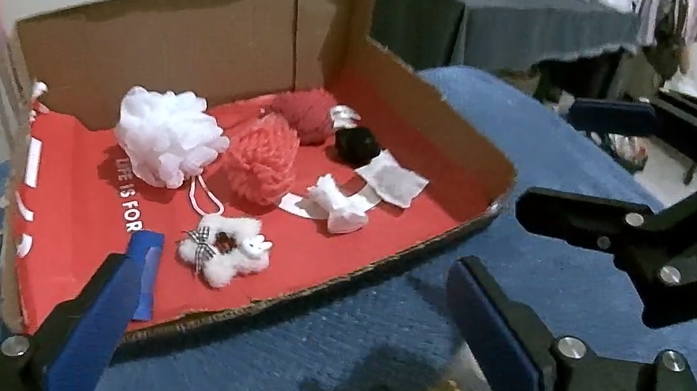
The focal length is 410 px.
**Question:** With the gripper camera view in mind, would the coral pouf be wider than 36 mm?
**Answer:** yes

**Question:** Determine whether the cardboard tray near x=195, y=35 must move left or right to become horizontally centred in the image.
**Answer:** right

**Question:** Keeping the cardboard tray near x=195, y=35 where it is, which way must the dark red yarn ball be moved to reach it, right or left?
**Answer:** left

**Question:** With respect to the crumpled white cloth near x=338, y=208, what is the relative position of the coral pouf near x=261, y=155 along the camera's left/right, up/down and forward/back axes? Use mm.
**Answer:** 58 mm left, 41 mm up, 3 mm back

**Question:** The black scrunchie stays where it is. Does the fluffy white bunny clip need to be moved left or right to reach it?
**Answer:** right

